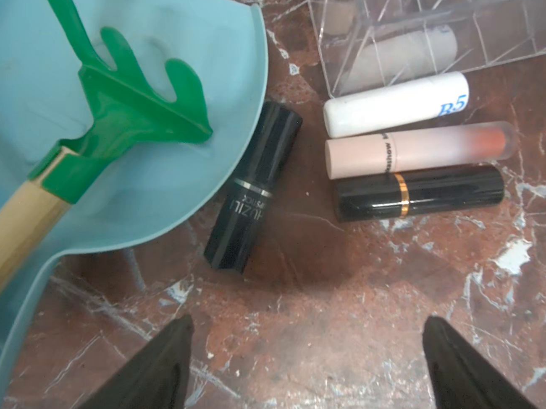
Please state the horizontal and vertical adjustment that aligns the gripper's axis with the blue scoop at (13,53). Move the gripper 14.6 centimeters left and 7.4 centimeters up.
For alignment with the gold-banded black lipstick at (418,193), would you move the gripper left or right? Right, no doubt.
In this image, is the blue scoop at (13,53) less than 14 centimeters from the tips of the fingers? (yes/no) No
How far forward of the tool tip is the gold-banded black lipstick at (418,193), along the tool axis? 5.1 centimeters along the approach axis.
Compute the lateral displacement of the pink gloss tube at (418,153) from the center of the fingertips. Roughly 5.3 centimeters right.
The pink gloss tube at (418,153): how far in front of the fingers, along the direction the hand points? Around 6.1 centimeters to go.
